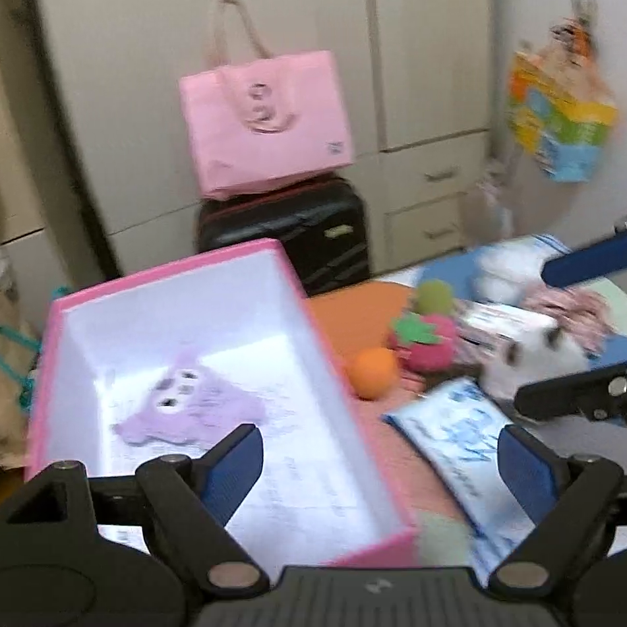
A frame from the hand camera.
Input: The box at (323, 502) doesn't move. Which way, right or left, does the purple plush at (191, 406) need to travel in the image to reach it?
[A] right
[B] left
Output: A
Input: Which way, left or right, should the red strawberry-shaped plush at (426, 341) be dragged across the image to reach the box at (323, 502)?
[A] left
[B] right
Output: A
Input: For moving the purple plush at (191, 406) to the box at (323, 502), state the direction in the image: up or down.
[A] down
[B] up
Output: A
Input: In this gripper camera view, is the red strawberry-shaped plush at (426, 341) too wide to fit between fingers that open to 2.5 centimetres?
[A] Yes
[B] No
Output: A
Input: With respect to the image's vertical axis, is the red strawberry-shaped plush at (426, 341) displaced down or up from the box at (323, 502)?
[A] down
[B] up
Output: B
